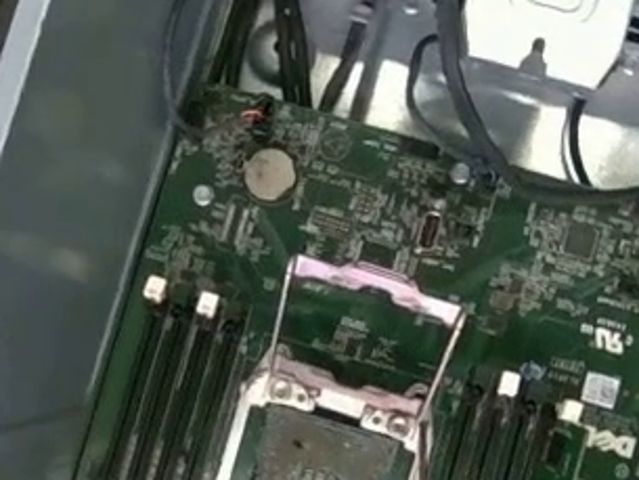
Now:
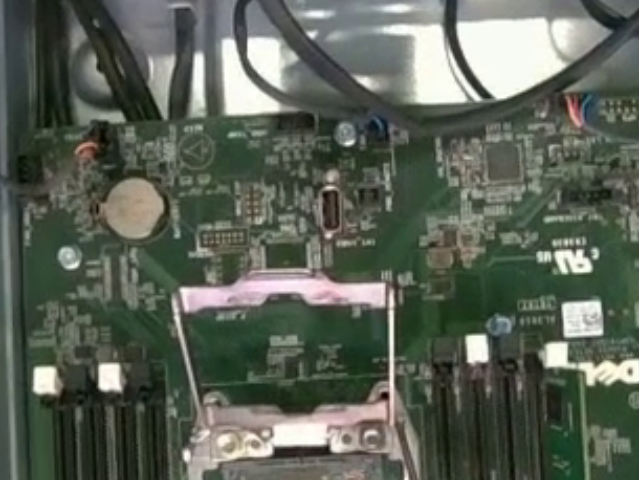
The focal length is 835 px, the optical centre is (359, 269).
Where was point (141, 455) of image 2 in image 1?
[206, 375]
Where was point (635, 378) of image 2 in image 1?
[627, 453]
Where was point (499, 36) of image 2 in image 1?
[611, 134]
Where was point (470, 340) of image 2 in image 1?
[505, 375]
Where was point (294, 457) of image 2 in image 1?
[328, 419]
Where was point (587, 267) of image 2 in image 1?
[619, 349]
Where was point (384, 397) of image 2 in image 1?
[419, 397]
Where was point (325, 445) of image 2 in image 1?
[358, 418]
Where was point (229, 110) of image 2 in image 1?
[370, 119]
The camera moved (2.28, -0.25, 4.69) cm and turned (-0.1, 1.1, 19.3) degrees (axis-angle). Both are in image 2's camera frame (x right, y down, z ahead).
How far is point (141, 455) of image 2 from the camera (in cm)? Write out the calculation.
Match in image 1: (206, 375)
Lens distortion: small
Without the rotation = (206, 375) rotated by (0.1, -1.1, -19.3) degrees = (233, 421)
Shift in x = 233 - 141 = 92 px
Pixels from centre = 233 - 359 = -126 px
Depth = (focal length * move right - pixels from centre * move ahead) / shift = (835 * 2.28 - (-126) * 4.69) / 92 = (1903.8 - (-590.94)) / 92 = 2494.74 / 92 = 27.1 cm
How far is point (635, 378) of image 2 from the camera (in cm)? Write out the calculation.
Match in image 1: (627, 453)
Lens distortion: small
Without the rotation = (627, 453) rotated by (0.1, -1.1, -19.3) degrees = (655, 355)
Shift in y = 355 - 378 = -23 px
Pixels from centre = 355 - 269 = 86 px
Depth = (focal length * move down - pixels from centre * move ahead) / shift = (835 * (-0.25) - 86 * 4.69) / (-23) = (-208.75 - 403.34) / (-23) = -612.09 / (-23) = 26.6 cm
